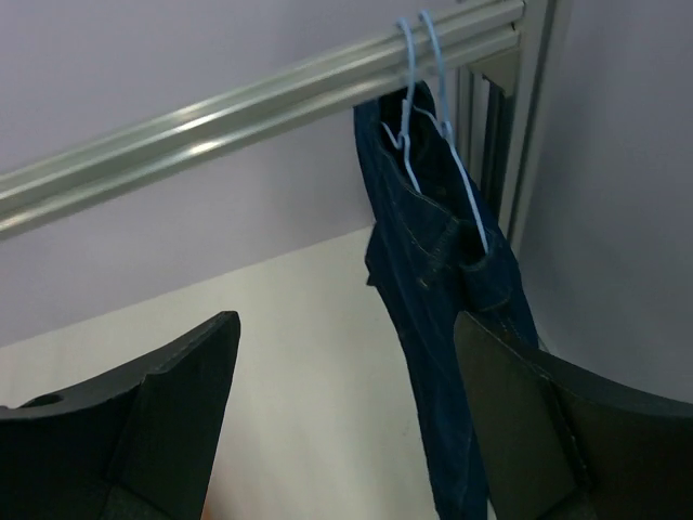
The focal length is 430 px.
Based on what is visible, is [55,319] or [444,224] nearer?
[444,224]

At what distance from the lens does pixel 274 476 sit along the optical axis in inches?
23.46

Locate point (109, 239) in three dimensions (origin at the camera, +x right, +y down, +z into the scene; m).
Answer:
(-0.415, -0.043, 0.725)

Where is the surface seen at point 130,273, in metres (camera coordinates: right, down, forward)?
(-0.418, 0.017, 0.800)

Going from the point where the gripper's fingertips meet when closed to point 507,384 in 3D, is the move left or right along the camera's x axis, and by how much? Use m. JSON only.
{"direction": "right", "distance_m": 0.039}

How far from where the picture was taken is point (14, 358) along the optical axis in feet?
2.615

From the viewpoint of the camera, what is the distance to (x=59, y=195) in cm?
26.0

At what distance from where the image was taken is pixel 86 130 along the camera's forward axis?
0.573 metres

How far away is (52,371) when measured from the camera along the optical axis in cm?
76.6

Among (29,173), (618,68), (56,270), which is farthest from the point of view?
(56,270)

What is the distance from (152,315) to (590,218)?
0.740 meters

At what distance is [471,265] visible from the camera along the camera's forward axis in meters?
0.309

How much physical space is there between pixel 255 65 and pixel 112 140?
0.374m

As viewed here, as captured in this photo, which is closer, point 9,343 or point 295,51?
point 295,51

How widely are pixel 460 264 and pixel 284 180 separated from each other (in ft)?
1.597

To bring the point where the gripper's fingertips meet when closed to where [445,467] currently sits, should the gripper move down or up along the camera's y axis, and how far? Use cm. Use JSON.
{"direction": "down", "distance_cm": 19.9}

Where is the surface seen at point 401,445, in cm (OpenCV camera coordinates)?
(7.1, 25.3, 59.2)

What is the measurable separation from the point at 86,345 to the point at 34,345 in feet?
0.382

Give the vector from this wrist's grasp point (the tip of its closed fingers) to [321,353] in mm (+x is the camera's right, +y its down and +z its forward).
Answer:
(-47, 126, 547)

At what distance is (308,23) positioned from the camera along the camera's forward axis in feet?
1.796

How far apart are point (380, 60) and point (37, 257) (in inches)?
28.01

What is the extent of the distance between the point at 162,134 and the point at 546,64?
282 mm

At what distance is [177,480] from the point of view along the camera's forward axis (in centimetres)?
9.6

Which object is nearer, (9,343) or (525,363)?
(525,363)

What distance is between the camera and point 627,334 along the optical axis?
41.0 cm

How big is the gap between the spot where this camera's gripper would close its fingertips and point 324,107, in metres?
0.187

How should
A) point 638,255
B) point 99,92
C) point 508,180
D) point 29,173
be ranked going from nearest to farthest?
point 29,173 → point 638,255 → point 508,180 → point 99,92
